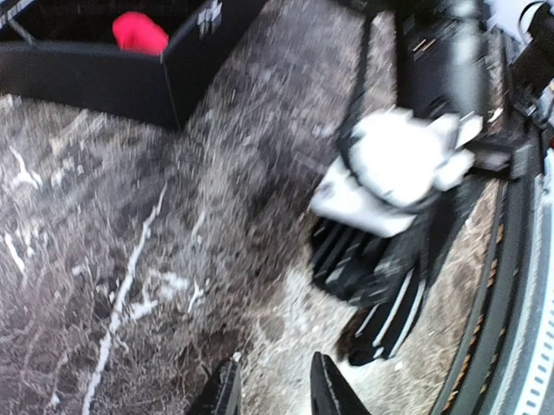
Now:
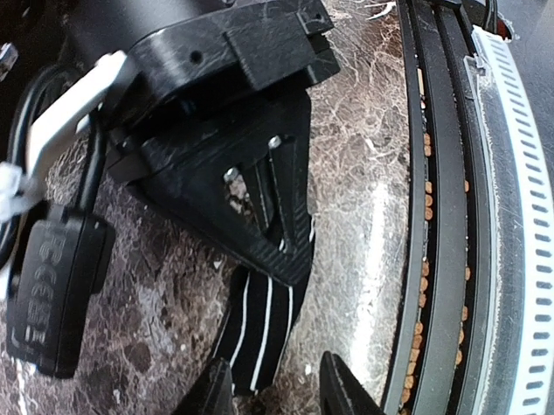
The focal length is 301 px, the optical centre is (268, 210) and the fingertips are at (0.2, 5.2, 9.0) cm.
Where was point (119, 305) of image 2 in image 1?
[266, 280]
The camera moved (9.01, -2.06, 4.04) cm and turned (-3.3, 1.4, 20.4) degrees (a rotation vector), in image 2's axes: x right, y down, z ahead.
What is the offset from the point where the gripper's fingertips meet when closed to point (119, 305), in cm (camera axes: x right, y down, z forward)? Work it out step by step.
In image 1: (266, 280)
Lens distortion: too large to triangulate
Depth by eye ~ 14.6 cm
Right of the camera ~ -8.2 cm
Down from the camera ~ 5.2 cm
From the fingertips = (right, down, depth) - fingertips = (-8.2, 5.2, 14.6) - (0.2, 5.2, 9.0) = (-8.4, 0.0, 5.6) cm
If I closed now, would that point be between the fingertips? no
